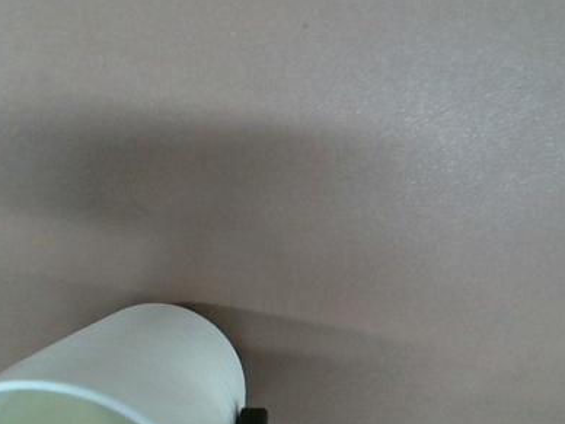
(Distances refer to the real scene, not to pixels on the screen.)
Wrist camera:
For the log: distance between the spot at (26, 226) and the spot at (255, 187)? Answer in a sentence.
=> Going straight from the spot at (26, 226) to the spot at (255, 187) covers 7.8 centimetres.
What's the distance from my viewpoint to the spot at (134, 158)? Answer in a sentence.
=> The z-distance from the camera to the spot at (134, 158) is 18.2 centimetres.
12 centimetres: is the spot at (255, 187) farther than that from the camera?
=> Yes.
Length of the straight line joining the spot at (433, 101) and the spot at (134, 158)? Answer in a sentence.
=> Measured in 3D, the distance from the spot at (433, 101) to the spot at (134, 158) is 9.5 centimetres.
